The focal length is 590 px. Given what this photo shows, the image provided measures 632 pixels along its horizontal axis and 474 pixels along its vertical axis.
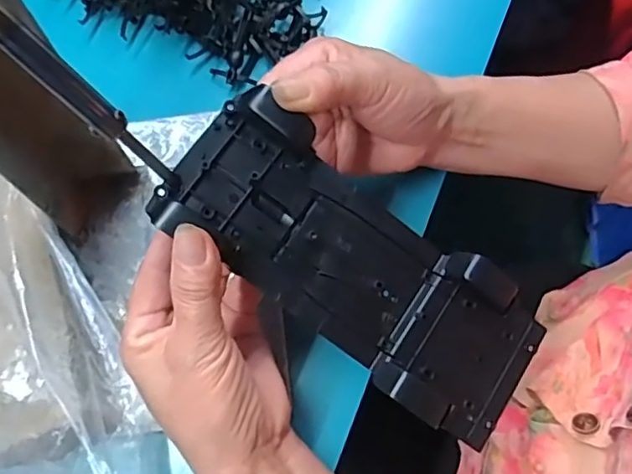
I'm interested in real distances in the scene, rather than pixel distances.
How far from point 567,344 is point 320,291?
0.203 meters

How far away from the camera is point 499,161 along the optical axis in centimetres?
35.6

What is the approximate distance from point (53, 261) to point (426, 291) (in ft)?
0.654

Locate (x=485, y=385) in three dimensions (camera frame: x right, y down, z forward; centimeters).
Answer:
(8.3, 7.3, 28.7)

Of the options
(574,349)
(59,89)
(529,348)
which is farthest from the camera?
(574,349)

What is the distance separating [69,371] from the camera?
11.77 inches

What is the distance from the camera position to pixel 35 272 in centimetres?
31.5

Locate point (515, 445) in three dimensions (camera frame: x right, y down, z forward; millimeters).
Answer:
(126, 132, 371)

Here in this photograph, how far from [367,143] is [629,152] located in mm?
159

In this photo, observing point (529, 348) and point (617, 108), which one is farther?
point (617, 108)

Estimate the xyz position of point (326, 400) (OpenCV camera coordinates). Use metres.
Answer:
(0.006, 0.091, 0.325)

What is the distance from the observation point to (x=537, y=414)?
357mm

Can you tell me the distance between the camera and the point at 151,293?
0.885 feet

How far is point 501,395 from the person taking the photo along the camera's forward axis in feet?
0.947

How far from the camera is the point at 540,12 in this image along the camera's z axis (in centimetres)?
100.1

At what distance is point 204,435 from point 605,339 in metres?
0.265

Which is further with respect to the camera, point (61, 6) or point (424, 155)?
point (61, 6)

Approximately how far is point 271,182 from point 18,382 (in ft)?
0.536

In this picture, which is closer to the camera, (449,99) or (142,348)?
(142,348)

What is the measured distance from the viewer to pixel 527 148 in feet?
1.140

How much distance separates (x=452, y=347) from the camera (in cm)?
28.4

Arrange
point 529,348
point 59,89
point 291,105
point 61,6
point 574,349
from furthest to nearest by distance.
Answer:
point 61,6
point 574,349
point 529,348
point 291,105
point 59,89

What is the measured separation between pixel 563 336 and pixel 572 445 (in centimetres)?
7.7
